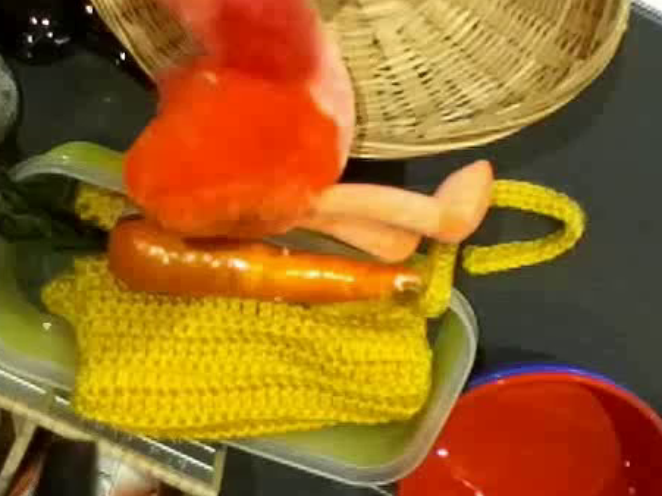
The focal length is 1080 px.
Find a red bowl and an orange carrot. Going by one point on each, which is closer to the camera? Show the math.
Red bowl: at (540, 495), depth ≈ 60.1 cm
Orange carrot: at (169, 264), depth ≈ 47.2 cm
Comparison: 47.2 < 60.1
Answer: orange carrot
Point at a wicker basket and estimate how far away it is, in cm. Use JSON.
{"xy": [476, 25], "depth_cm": 47.7}
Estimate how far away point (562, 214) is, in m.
0.526
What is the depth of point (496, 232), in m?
0.543
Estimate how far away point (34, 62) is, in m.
0.526
